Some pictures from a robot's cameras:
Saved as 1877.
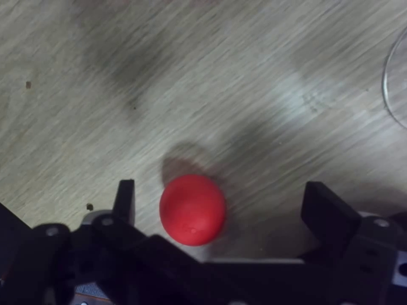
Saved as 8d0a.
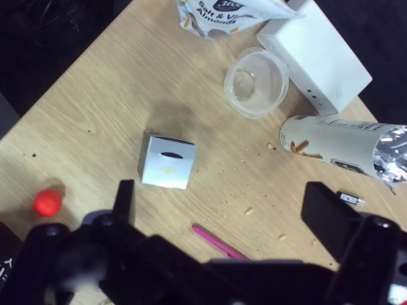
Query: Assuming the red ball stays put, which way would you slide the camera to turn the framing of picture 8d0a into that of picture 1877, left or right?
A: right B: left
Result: B: left
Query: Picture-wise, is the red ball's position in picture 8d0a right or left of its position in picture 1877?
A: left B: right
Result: A: left
